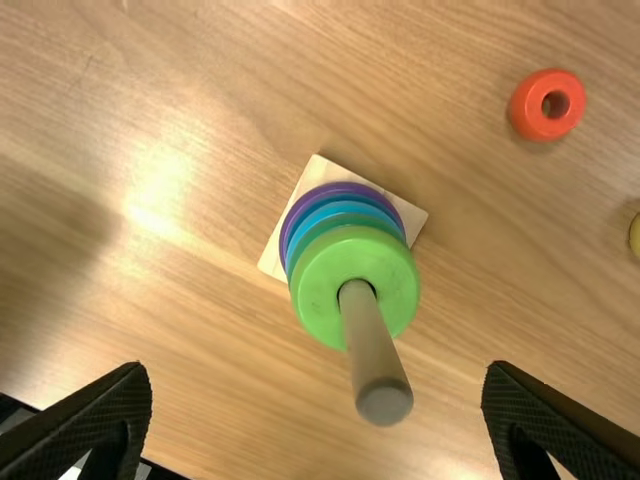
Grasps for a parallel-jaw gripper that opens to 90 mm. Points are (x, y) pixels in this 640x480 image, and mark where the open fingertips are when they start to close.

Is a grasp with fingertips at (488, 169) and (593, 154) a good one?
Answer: No

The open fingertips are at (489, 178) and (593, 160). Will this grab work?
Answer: No

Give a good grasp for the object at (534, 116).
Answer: [[535, 54], [542, 158]]

